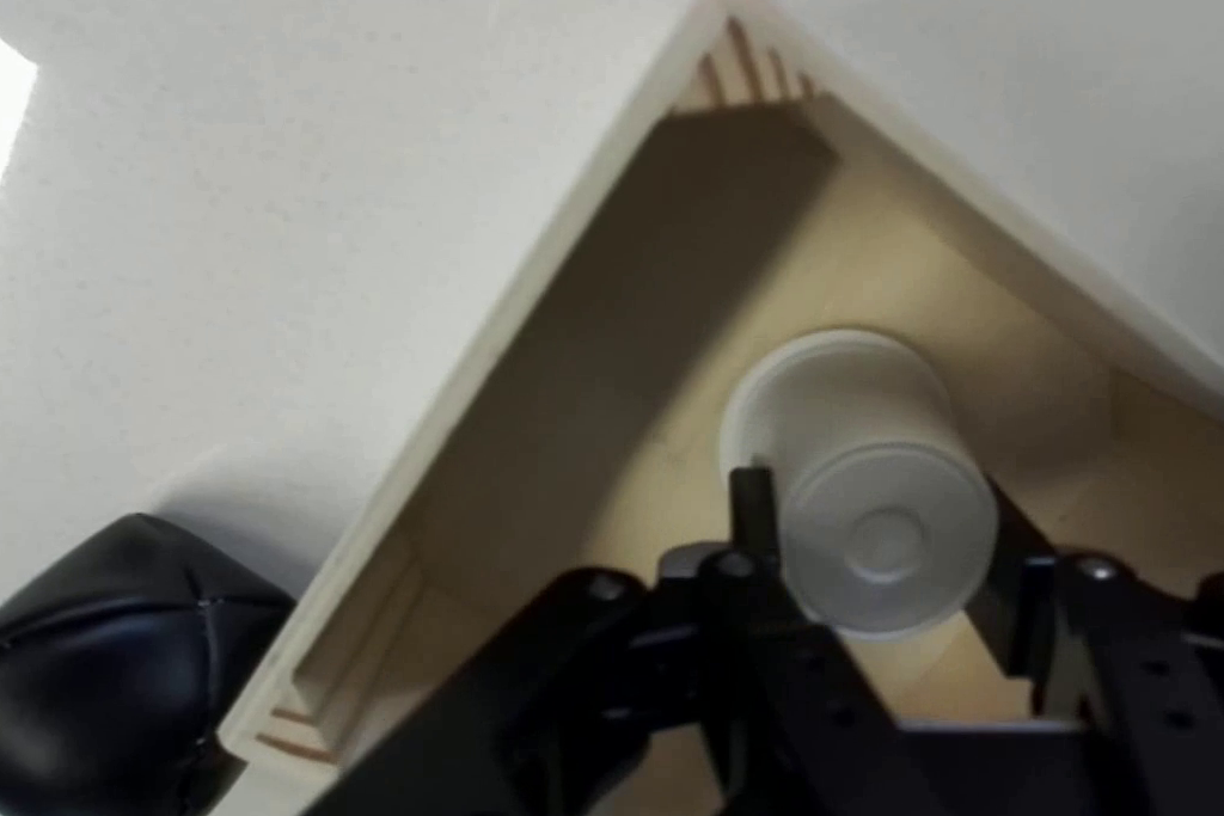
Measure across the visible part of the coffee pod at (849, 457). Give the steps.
Actual span ≈ 6.4 cm
Edges: (784, 345), (944, 620)
Span in the image = √((944 - 784)² + (620 - 345)²) = 318 px
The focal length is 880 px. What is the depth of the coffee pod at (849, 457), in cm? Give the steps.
Distance from the camera = focal length × actual span / span in the image = 880 × 6.4 / 318 = 17.7 cm
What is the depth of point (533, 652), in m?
0.105
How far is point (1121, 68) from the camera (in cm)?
17.0
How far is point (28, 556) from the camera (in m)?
0.187
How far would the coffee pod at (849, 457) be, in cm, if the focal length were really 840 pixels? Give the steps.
Distance from the camera = focal length × actual span / span in the image = 840 × 6.4 / 318 = 16.9 cm
